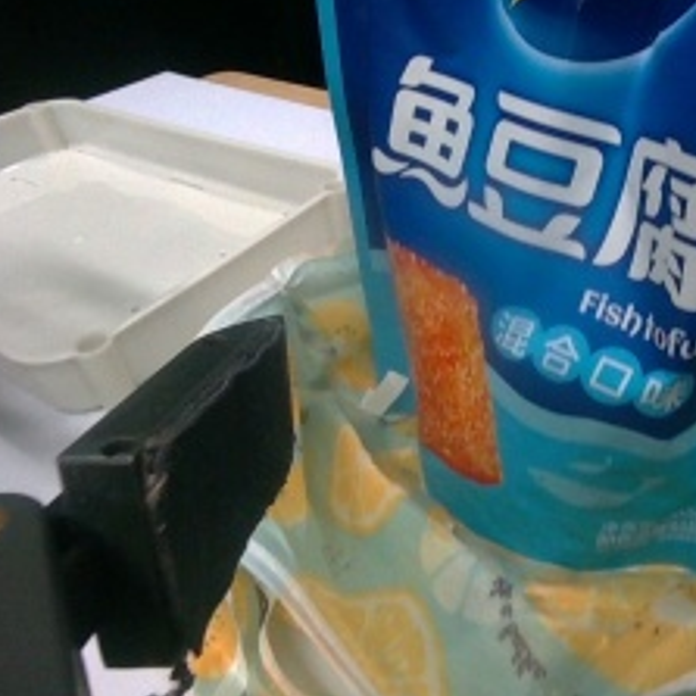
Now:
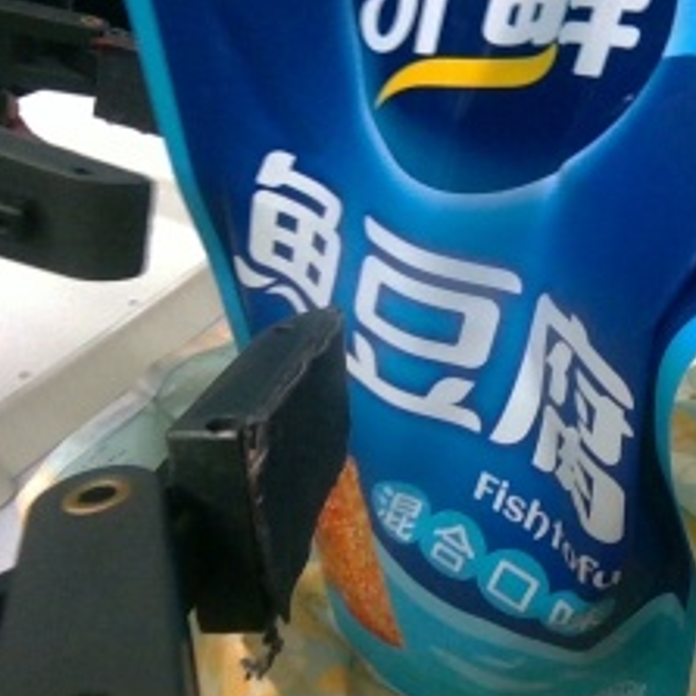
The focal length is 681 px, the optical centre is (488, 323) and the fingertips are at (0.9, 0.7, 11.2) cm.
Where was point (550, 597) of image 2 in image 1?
[643, 378]
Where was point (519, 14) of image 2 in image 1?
out of view
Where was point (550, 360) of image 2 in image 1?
[646, 186]
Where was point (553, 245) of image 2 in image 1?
[649, 97]
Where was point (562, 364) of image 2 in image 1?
[657, 183]
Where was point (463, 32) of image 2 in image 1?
out of view
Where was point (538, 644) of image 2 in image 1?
[628, 435]
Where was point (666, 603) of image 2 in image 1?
out of view
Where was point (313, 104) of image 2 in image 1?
[453, 14]
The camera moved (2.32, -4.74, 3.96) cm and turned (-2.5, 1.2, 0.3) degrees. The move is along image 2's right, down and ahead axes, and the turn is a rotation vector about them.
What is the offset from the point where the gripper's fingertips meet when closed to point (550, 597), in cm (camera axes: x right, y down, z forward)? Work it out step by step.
Match in image 1: (643, 378)
Lens distortion: small
Without the rotation = (643, 378) rotated by (2.5, -1.2, -0.3) degrees = (628, 347)
Disparity in y = 347 - 597 = -250 px
Pixels from centre = 347 - 323 = 24 px
Depth = (focal length * move down - pixels from centre * move ahead) / disparity = (681 * (-4.74) - 24 * 3.96) / (-250) = (-3227.94 - 95.04) / (-250) = -3322.98 / (-250) = 13.3 cm
Right of the camera = (x - centre x) * depth / focal length = (550 - 488) * 13.3 / 681 = 1.2 cm
Down from the camera = (y - centre y) * depth / focal length = (597 - 323) * 13.3 / 681 = 5.4 cm
Offset = (right, down, depth) - fingertips = (1.2, 5.4, 13.3) - (0.9, 0.7, 11.2) = (0.3, 4.7, 2.1) cm
Is that point where the fingertips would close? no
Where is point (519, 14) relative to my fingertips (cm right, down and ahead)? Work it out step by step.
Match in image 1: out of view, so can't triangulate
Depth: about 10.9 cm
Right of the camera = (x - centre x) * depth / focal length = (519 - 488) * 10.9 / 681 = 0.5 cm
Down from the camera = (y - centre y) * depth / focal length = (14 - 323) * 10.9 / 681 = -4.9 cm
Offset = (right, down, depth) - fingertips = (0.5, -4.9, 10.9) - (0.9, 0.7, 11.2) = (-0.4, -5.6, -0.3) cm
Is that point where the fingertips would close? no
